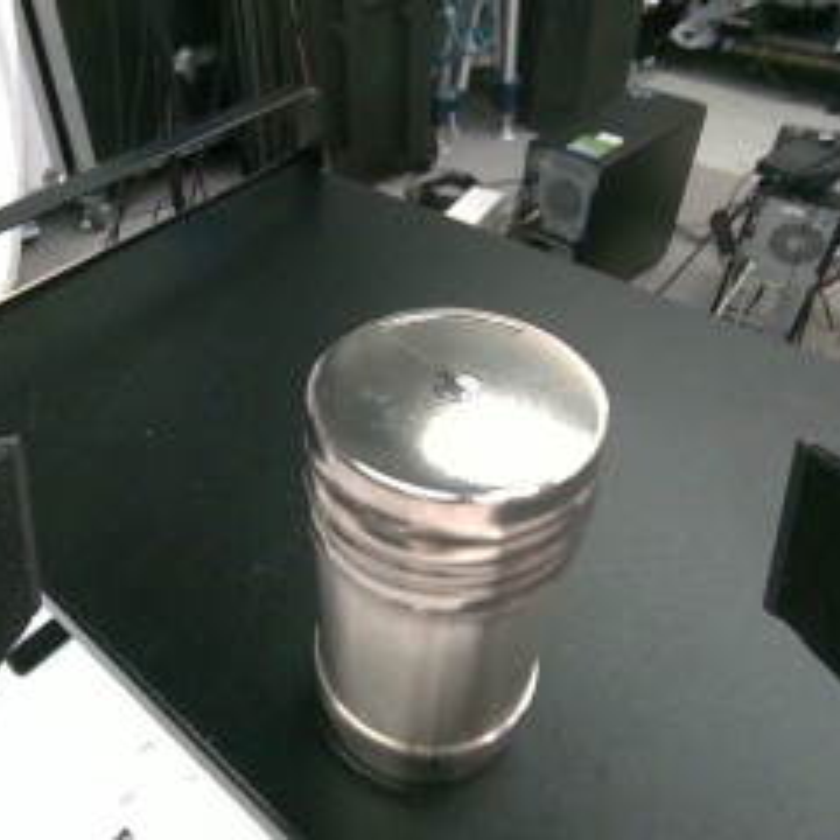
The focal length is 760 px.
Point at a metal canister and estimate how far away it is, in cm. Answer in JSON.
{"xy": [456, 397], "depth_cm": 10.1}
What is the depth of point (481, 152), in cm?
221.9
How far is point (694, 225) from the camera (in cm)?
189.3
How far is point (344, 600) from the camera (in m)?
0.112
